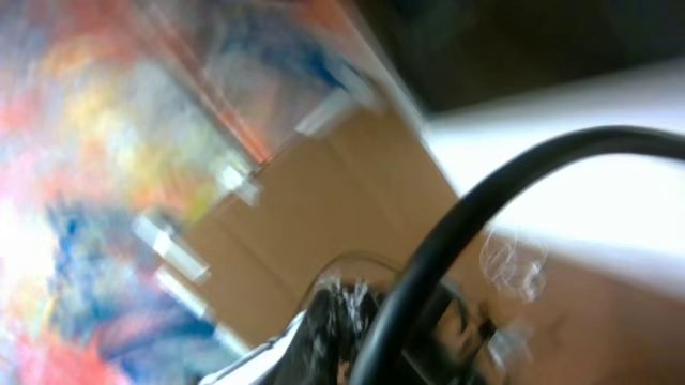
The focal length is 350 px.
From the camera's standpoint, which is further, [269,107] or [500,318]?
[269,107]

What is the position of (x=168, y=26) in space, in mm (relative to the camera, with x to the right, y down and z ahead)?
(-440, -424, 888)

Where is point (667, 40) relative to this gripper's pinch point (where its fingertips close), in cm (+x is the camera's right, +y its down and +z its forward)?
(45.7, -24.4, 38.6)

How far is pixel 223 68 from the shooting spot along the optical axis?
3.040ft

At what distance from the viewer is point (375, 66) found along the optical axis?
40.34 inches

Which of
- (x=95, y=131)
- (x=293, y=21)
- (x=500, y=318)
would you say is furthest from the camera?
(x=293, y=21)

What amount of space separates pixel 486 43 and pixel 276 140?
0.571m

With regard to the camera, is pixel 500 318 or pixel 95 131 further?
pixel 95 131

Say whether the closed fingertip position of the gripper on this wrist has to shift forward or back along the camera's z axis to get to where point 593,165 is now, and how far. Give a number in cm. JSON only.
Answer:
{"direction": "forward", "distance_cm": 54.8}

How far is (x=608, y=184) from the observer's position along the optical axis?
25.42 inches

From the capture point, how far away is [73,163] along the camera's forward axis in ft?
2.836

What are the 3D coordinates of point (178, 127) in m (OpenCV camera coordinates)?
(-0.424, -0.166, 0.912)

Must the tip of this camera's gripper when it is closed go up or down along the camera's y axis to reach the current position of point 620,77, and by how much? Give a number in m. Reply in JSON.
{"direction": "up", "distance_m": 0.215}

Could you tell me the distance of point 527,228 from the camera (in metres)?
0.963

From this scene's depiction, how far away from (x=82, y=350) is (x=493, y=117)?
1.217 m

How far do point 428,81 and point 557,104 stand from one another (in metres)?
0.411

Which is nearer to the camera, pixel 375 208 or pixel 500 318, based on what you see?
pixel 500 318

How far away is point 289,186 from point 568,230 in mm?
728

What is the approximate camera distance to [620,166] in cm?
59.8

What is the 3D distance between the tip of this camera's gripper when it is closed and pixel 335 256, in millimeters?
970

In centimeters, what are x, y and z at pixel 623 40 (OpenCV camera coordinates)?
(43.0, -22.8, 52.0)

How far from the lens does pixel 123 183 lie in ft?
2.932

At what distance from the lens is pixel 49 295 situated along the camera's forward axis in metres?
0.894

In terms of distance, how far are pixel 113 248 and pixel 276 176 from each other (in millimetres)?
464

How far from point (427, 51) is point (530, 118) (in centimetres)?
34.1

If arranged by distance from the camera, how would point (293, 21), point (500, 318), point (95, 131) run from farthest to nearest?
point (293, 21), point (95, 131), point (500, 318)

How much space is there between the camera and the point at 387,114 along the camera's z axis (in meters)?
1.048
